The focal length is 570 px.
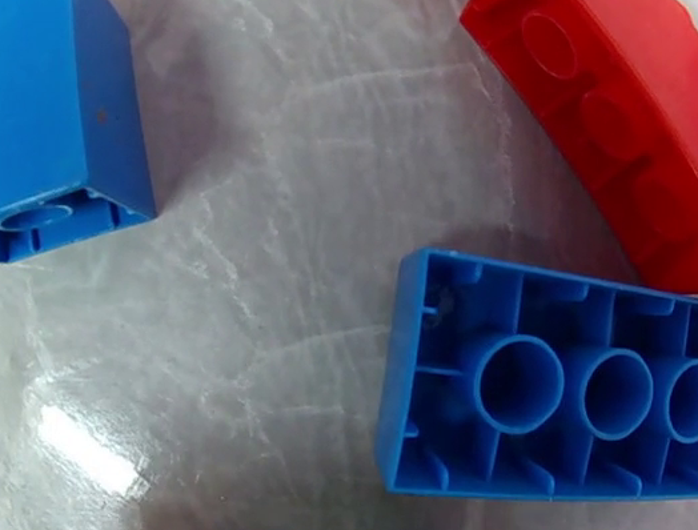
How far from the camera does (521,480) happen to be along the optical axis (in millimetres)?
72

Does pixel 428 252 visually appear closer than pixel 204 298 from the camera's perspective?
Yes

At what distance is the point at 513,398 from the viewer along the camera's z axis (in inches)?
2.89

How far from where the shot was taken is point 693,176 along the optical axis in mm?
66

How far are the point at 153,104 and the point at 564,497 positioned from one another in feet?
0.298

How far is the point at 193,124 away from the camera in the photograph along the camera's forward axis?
3.63 inches

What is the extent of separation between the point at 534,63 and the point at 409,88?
23mm

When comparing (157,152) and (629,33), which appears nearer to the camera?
(629,33)

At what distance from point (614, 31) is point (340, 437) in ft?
0.250

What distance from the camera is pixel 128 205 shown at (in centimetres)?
7.4

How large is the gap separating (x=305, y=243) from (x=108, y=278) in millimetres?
34

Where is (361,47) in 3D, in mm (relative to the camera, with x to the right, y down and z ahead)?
(3, -39, 95)

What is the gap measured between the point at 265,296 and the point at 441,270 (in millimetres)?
31

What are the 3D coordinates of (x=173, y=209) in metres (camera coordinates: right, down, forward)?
(-0.029, -0.010, 0.091)

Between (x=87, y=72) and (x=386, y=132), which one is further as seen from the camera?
(x=386, y=132)

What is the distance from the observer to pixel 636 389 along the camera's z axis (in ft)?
0.239

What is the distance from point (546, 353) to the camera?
7.0 cm

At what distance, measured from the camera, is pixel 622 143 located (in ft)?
0.253

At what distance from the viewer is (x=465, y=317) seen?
82mm

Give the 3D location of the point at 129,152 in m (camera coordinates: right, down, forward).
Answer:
(-0.033, -0.018, 0.080)

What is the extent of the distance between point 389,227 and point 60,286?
0.058 m
